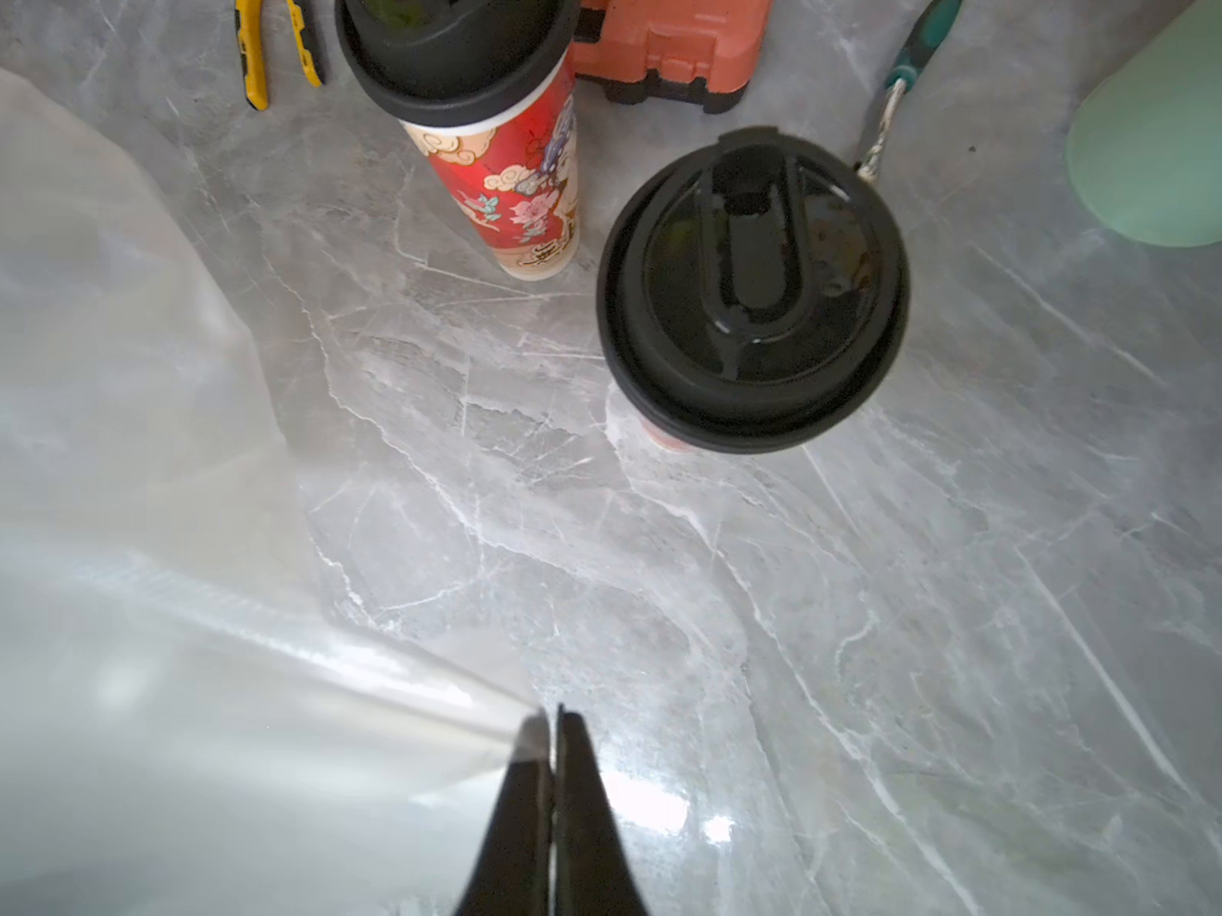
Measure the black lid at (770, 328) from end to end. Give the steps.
True span ≈ 8.2 cm
Edges: (678, 159), (825, 428)
Span in pixels = sqrt((825 - 678)^2 + (428 - 159)^2) = 307 px
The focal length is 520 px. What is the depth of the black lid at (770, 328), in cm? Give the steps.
Depth = focal length * true span / span in pixels = 520 * 8.2 / 307 = 13.9 cm
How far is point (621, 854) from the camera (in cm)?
6.8
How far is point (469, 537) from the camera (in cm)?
33.6
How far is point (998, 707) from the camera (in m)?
0.280
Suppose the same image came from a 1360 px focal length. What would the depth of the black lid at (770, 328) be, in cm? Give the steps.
Depth = focal length * true span / span in pixels = 1360 * 8.2 / 307 = 36.3 cm
